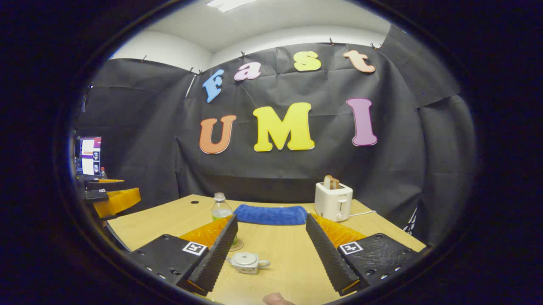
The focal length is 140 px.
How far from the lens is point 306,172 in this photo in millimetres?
698

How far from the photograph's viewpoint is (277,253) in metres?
0.330

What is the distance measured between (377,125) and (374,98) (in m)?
0.191

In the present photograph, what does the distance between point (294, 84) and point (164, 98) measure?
997mm

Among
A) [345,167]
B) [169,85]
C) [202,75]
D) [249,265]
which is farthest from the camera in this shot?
[202,75]

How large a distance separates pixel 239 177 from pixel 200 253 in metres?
0.765

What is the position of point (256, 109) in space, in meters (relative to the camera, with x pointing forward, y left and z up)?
(0.782, 0.075, 0.382)

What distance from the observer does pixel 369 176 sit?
0.592 metres

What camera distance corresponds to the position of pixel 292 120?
2.325ft

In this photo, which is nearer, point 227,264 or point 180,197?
point 227,264

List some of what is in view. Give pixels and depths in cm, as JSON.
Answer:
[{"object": "small round white ceramic teapot", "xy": [247, 262], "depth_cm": 21.9}]

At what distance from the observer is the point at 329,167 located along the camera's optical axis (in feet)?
2.163

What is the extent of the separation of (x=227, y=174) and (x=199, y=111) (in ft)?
2.105

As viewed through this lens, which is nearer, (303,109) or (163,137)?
(303,109)

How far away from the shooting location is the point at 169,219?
0.490 meters

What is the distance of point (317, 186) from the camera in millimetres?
636

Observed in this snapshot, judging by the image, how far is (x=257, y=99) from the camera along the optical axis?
0.783 m

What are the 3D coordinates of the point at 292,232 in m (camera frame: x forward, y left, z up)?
(0.453, -0.086, -0.277)
